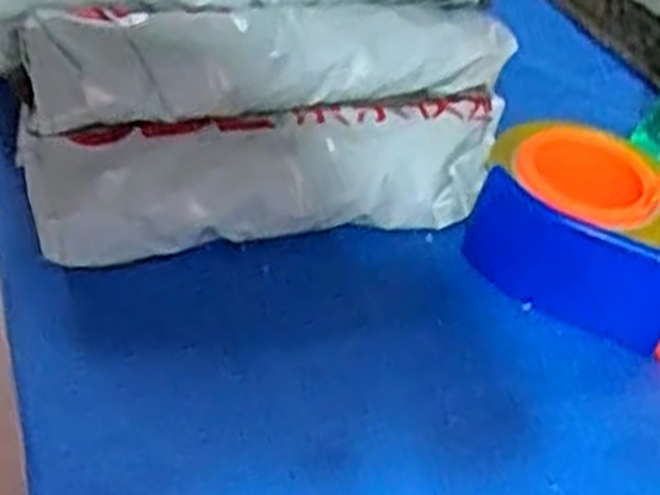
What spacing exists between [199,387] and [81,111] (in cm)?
14.8

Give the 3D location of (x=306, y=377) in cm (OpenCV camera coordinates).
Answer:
(-1.1, 6.2, 48.2)

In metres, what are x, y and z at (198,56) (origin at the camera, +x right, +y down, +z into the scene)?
(-0.067, -0.096, 0.521)

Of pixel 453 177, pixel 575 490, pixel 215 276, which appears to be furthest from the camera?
pixel 453 177

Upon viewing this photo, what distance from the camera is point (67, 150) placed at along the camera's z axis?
1.637 feet

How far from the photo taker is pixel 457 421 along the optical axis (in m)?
0.473

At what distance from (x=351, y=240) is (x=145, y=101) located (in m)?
0.127

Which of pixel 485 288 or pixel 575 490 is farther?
pixel 485 288

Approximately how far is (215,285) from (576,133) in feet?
0.707

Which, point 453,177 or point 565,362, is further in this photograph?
point 453,177

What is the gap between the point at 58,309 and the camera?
0.487 m

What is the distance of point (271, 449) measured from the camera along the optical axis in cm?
45.1

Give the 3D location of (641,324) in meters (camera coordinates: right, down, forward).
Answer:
(0.155, 0.039, 0.521)

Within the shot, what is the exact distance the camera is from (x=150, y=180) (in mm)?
501

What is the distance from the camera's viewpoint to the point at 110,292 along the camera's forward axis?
1.640ft

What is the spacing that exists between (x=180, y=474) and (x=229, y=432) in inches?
1.23

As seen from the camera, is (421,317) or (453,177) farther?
(453,177)

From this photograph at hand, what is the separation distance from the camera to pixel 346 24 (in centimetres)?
55.2

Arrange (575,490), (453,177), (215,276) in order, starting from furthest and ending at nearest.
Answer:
(453,177) → (215,276) → (575,490)

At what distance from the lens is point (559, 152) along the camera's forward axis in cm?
56.8

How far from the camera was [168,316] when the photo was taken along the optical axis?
0.498m

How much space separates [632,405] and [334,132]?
0.660ft

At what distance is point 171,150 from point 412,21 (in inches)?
6.06
